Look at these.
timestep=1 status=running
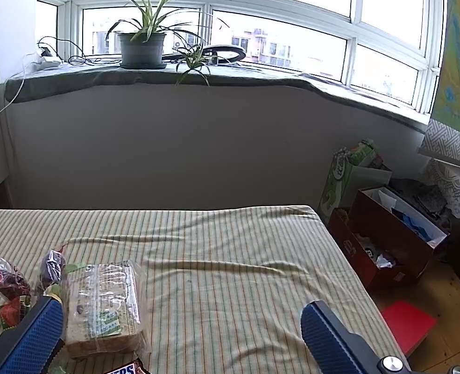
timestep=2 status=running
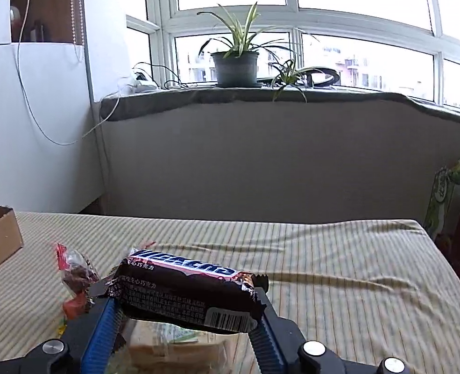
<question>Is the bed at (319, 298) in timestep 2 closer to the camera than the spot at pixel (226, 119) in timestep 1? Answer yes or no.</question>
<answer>yes</answer>
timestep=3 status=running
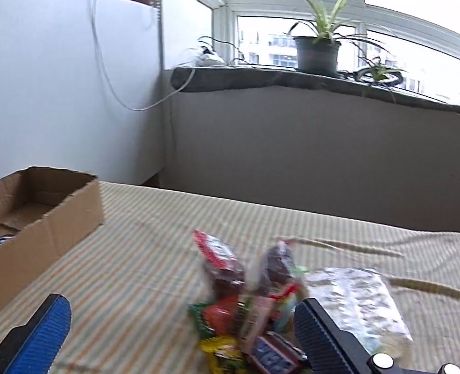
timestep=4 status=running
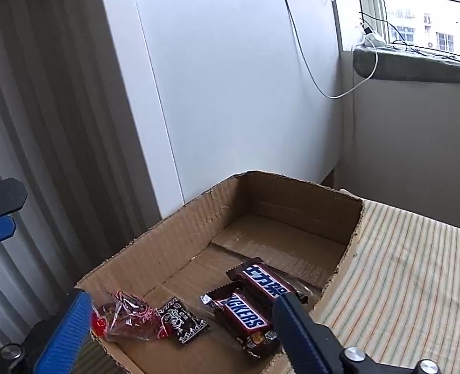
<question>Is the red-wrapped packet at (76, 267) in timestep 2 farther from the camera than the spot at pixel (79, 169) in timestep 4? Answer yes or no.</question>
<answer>no</answer>
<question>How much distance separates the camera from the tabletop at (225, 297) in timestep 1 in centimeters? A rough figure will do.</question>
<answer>33</answer>
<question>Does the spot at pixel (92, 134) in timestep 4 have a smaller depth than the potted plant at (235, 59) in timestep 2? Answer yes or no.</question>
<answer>yes</answer>
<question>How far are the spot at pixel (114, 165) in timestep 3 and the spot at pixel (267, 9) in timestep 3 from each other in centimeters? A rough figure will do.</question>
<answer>119</answer>
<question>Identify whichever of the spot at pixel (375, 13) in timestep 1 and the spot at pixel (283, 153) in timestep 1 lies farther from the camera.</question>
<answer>spot at pixel (375, 13) in timestep 1</answer>
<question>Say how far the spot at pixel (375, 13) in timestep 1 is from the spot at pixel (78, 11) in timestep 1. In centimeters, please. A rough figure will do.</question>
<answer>175</answer>
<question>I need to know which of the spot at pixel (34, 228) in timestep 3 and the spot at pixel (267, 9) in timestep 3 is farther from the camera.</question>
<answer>spot at pixel (267, 9) in timestep 3</answer>
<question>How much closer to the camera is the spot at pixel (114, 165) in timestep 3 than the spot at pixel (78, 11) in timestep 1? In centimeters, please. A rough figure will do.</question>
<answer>50</answer>
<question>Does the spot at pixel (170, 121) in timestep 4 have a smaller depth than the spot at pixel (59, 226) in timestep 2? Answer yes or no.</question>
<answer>yes</answer>
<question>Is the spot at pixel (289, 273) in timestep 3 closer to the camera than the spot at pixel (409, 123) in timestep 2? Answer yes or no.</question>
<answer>yes</answer>
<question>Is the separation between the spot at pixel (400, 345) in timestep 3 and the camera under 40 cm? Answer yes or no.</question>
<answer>yes</answer>
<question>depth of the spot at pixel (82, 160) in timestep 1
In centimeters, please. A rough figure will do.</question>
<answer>79</answer>
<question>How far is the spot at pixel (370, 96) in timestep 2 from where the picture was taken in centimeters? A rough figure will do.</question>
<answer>72</answer>
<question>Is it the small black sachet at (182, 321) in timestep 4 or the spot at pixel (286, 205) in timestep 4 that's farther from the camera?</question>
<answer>spot at pixel (286, 205) in timestep 4</answer>
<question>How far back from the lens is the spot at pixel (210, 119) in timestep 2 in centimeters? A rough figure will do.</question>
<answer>79</answer>
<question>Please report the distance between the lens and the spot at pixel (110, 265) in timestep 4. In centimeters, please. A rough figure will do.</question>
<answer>24</answer>
